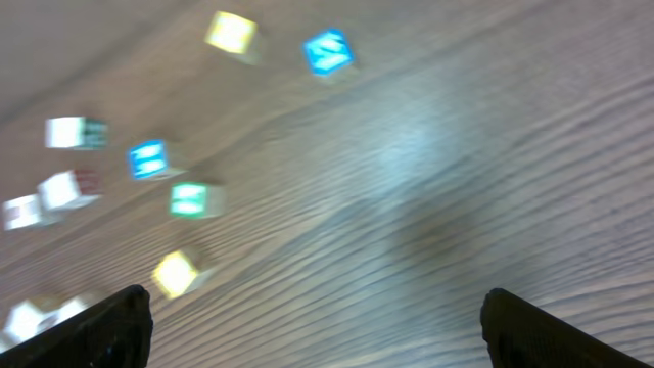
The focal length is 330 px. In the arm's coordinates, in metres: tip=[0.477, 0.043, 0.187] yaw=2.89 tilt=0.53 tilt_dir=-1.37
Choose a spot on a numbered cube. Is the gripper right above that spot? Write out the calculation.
Numbered cube: at (74, 133)
Going straight down, the gripper lands at: (382, 234)
Offset right in the image ≈ -0.303 m
Offset up in the image ≈ 0.095 m
Image right, in the arm's axes = (cos(yaw), sin(yaw)) = (cos(2.89), sin(2.89)) = (-0.969, 0.249)
Image up, in the arm's axes = (-sin(yaw), cos(yaw)) = (-0.249, -0.969)
Move = offset right * image right + offset up * image up = -0.303 * (-0.969, 0.249) + 0.095 * (-0.249, -0.969) = (0.270, -0.168) m
Goal = tip + move = (0.477, 0.043) + (0.270, -0.168) = (0.747, -0.125) m
Distance to move = sqrt(0.270^2 + (-0.168)^2) = 0.318 m
Lined up (within 0.02 m)? 0.318 >= 0.02, so no
